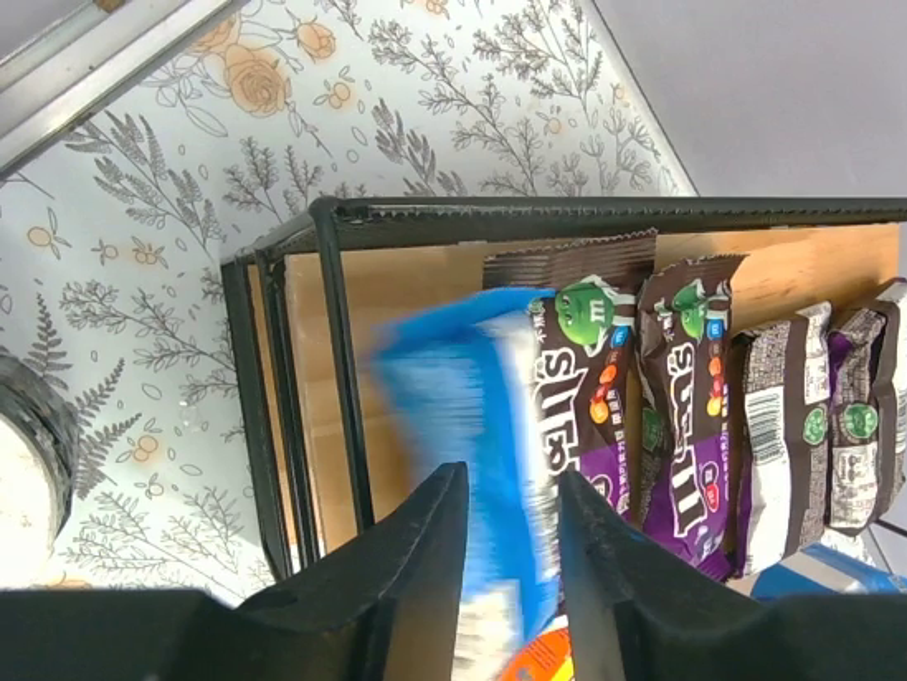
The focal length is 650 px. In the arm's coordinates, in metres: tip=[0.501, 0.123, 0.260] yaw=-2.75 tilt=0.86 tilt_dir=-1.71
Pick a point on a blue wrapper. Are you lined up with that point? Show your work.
Blue wrapper: at (455, 405)
Spot straight below the gripper: (438, 445)
Offset right in the image ~ 0.003 m
Offset up in the image ~ 0.013 m
Image right, in the arm's axes = (cos(yaw), sin(yaw)) = (cos(-2.75), sin(-2.75)) = (-0.924, -0.382)
Image up, in the arm's axes = (-sin(yaw), cos(yaw)) = (0.382, -0.924)
Move = offset right * image right + offset up * image up = 0.003 * (-0.924, -0.382) + 0.013 * (0.382, -0.924) = (0.002, -0.013) m
New position = tip + move = (0.501, 0.123) + (0.002, -0.013) = (0.503, 0.110) m
Distance to move = sqrt(0.002**2 + (-0.013)**2) = 0.013 m
Lined up (within 0.02 m)? 0.013 < 0.02, so yes
